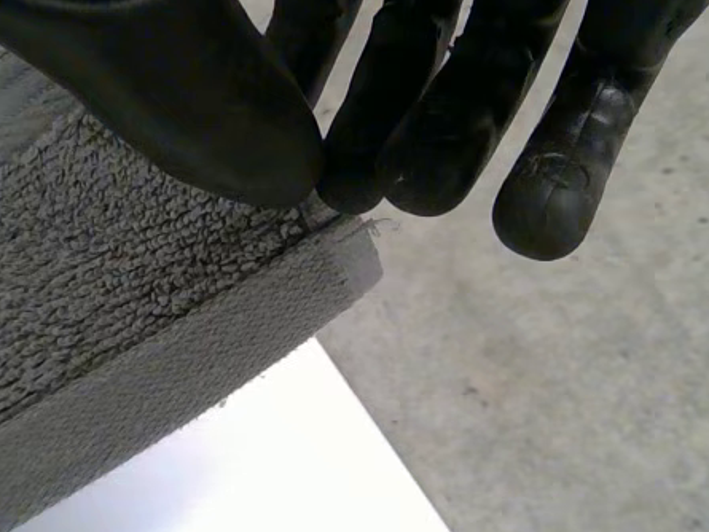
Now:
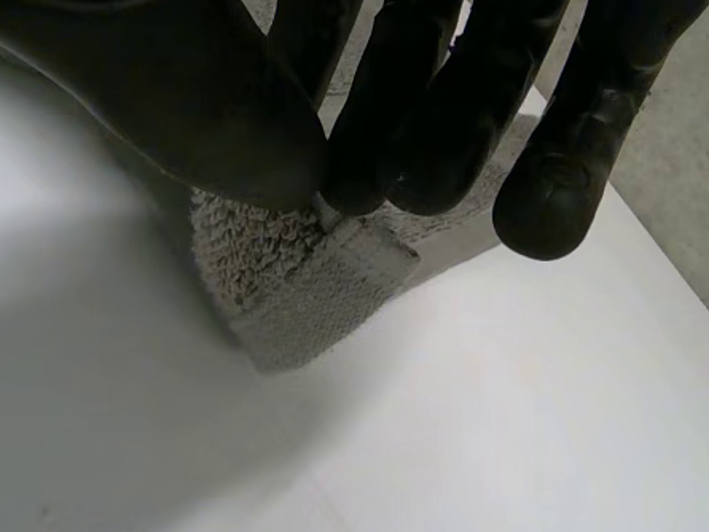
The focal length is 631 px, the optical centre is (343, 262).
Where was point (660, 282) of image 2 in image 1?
[329, 430]
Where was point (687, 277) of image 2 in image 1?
[372, 413]
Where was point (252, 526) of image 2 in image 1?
out of view
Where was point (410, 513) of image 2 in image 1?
out of view
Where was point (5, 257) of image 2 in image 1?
out of view
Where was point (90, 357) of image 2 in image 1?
out of view
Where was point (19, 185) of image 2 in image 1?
out of view
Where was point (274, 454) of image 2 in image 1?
out of view
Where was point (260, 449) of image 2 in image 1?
out of view
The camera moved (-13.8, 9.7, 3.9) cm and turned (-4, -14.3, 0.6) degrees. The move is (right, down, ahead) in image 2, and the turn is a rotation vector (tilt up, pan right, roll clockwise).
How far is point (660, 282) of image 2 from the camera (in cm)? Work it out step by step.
Same point in image 1: (329, 430)
Lens distortion: small
Corrected for the turn = (329, 430) rotated by (4, 14.3, -0.6) degrees = (490, 386)
Shift in x = 490 - 660 = -170 px
Pixels from centre = 490 - 343 = 147 px
Depth = (focal length * move right - pixels from centre * move ahead) / shift = (631 * (-13.8) - 147 * 3.9) / (-170) = (-8707.8 - 573.3) / (-170) = -9281.1 / (-170) = 54.6 cm
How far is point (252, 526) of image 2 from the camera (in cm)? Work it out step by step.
Same point in image 1: out of view, so can't triangulate
Estimated depth ~ 15.6 cm
